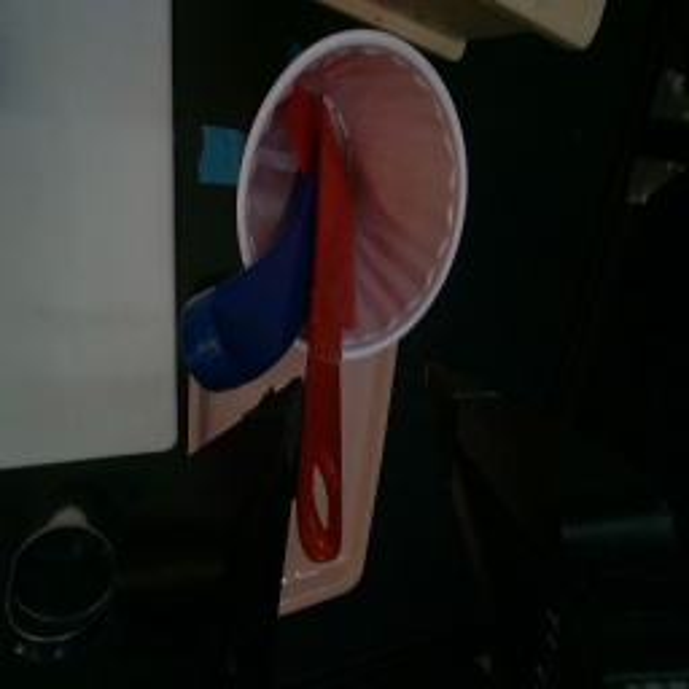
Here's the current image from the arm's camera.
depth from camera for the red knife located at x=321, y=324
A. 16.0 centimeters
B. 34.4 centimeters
A
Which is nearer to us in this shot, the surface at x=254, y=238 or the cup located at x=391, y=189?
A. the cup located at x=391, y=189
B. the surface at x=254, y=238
B
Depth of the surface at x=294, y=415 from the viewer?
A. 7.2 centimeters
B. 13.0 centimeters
B
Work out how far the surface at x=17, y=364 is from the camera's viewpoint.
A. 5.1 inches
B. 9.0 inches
B
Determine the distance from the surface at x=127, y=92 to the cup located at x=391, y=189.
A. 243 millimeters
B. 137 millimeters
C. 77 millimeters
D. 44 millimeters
B
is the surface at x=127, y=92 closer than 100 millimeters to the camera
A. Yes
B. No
B
